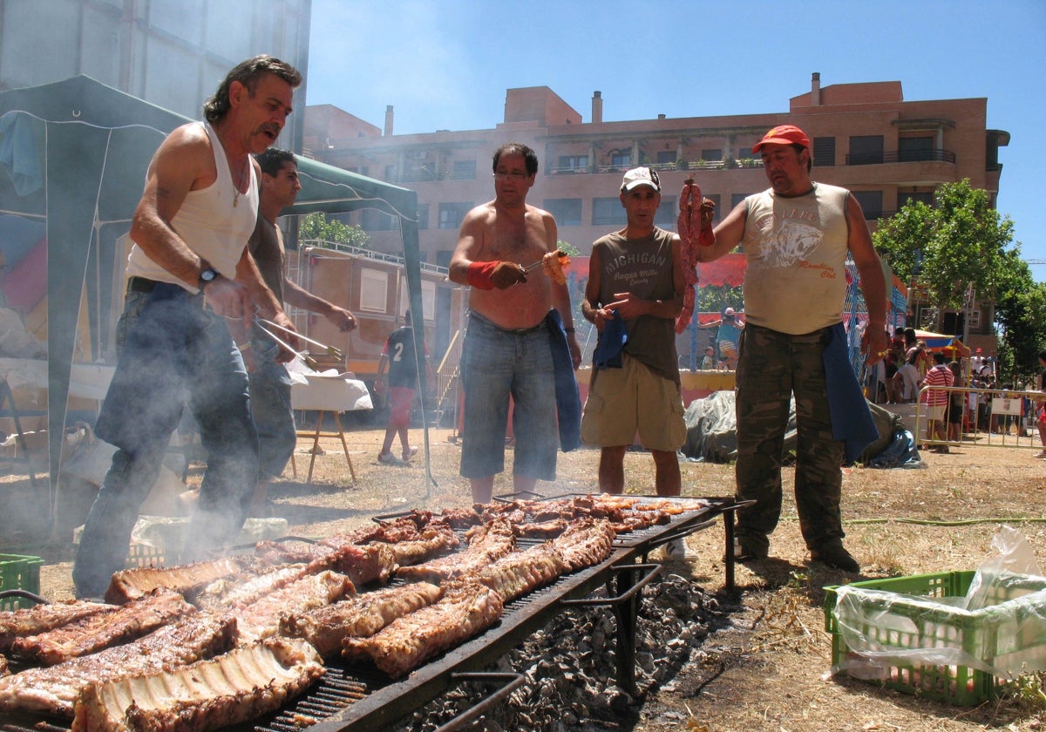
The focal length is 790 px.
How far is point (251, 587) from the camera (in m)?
2.119
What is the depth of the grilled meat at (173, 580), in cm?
213.9
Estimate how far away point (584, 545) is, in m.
2.639
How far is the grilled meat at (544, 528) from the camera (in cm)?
302.7
